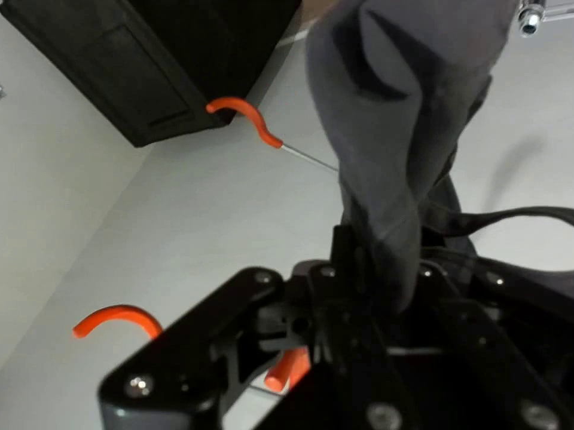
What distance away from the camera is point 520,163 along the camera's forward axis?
81.5 centimetres

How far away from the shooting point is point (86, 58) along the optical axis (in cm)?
138.0

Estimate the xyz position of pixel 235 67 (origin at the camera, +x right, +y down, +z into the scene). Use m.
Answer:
(-0.166, -0.472, 1.402)

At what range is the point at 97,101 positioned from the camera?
1502mm

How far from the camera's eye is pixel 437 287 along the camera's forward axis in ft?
0.399

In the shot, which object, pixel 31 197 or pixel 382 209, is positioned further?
pixel 31 197

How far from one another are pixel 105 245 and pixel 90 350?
0.452 meters

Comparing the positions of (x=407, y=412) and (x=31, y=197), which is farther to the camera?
(x=31, y=197)

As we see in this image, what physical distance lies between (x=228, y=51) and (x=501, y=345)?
142.0cm

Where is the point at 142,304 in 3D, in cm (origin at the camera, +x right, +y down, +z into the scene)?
(-40.0, 24.6, 119.9)

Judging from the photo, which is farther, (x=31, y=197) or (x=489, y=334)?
(x=31, y=197)

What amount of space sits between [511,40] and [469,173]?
40.4 cm

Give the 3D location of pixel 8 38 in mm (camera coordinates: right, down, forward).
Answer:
(-944, -600, 1470)

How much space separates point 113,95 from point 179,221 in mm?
519

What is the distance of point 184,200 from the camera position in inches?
56.08

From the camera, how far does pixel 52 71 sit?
61.99 inches

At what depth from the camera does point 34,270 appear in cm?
148.3

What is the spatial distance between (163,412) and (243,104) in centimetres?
64.9

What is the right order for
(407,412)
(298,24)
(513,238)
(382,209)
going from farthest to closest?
(298,24) > (513,238) > (382,209) > (407,412)

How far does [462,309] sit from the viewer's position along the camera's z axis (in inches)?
4.05

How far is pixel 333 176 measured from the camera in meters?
1.089

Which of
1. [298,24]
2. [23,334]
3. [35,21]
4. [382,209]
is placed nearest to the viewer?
[382,209]

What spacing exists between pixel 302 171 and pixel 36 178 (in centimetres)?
98.0
